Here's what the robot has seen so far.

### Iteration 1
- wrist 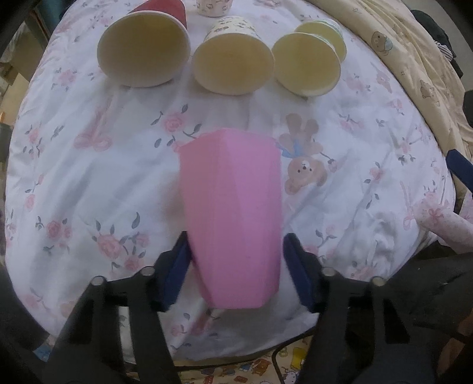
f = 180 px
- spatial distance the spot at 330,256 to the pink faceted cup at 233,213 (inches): 4
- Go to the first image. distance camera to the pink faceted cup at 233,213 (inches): 3

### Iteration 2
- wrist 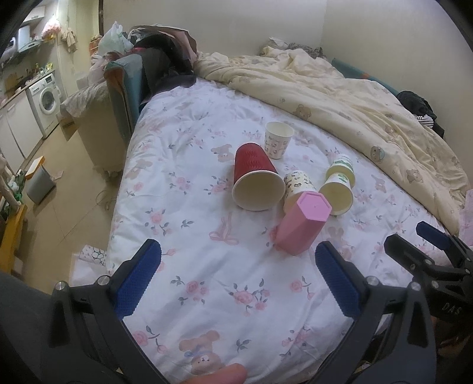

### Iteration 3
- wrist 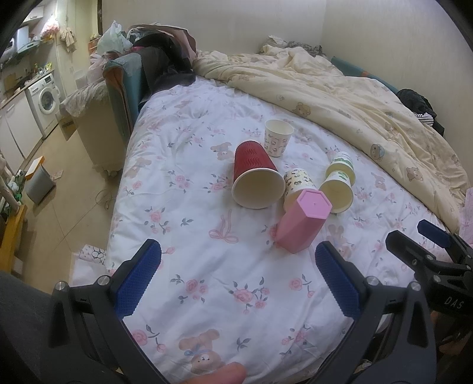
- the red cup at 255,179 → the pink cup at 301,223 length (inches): 4
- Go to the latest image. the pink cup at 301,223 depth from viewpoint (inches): 9
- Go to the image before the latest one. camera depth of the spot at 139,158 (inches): 14
